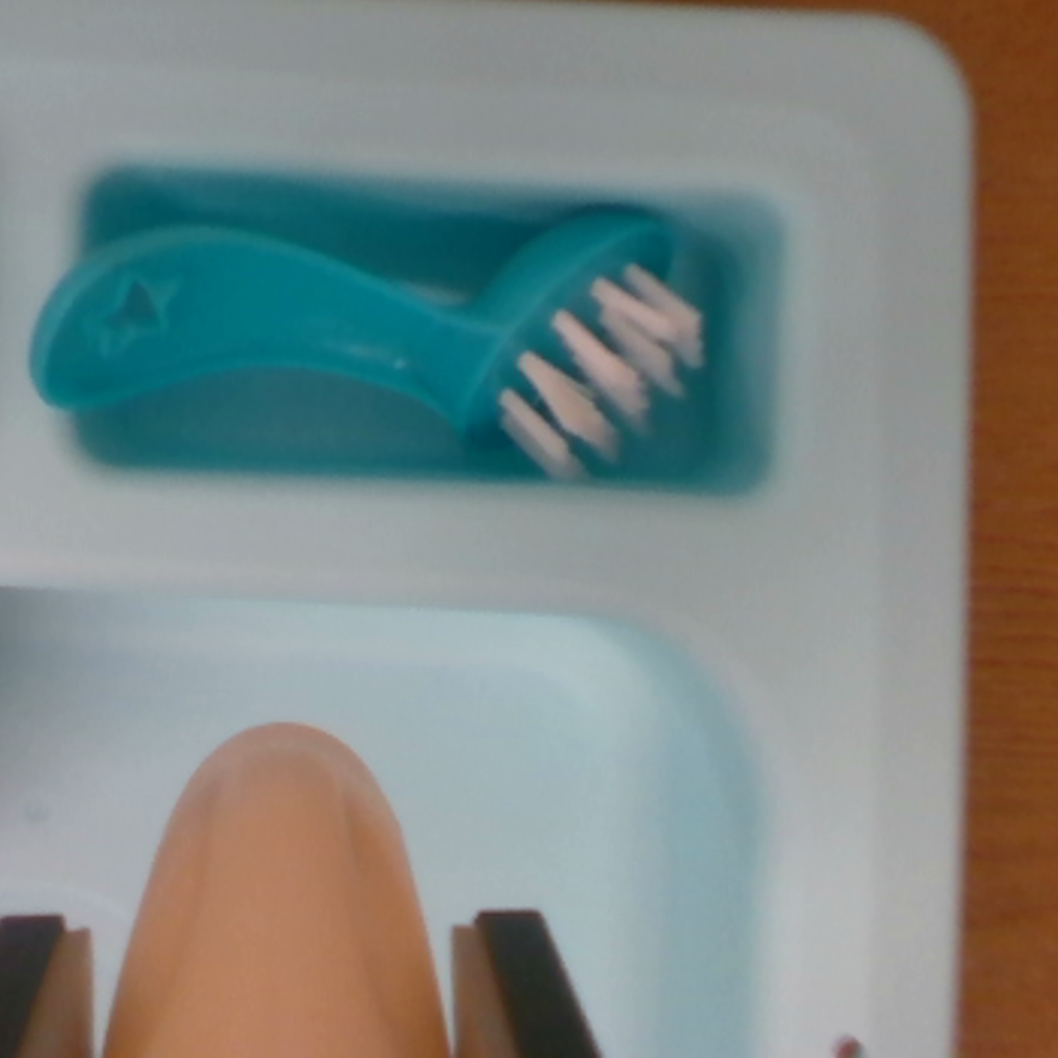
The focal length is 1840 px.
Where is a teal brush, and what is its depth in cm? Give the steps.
Location: (176, 303)
Edge pixels: (31, 366), (699, 338)
Span in the image = √((699 − 31)² + (366 − 338)²) = 669 px
Actual span ≈ 9.1 cm
Distance from the camera = focal length × actual span / span in the image = 1840 × 9.1 / 669 = 25.0 cm
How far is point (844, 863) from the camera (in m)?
0.239
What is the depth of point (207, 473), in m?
0.245
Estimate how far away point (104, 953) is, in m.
0.302
